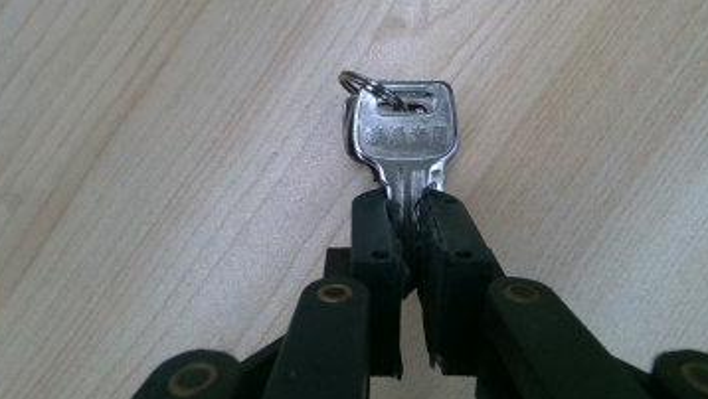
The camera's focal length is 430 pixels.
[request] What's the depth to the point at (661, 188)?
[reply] 0.119 m
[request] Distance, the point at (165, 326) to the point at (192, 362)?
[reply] 0.075 m
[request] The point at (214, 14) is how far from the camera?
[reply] 0.129 m
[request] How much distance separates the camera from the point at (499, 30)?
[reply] 0.123 m
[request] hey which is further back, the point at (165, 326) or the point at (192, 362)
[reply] The point at (165, 326)
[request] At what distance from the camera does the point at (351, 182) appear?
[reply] 0.124 m
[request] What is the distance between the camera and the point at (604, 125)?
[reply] 0.120 m
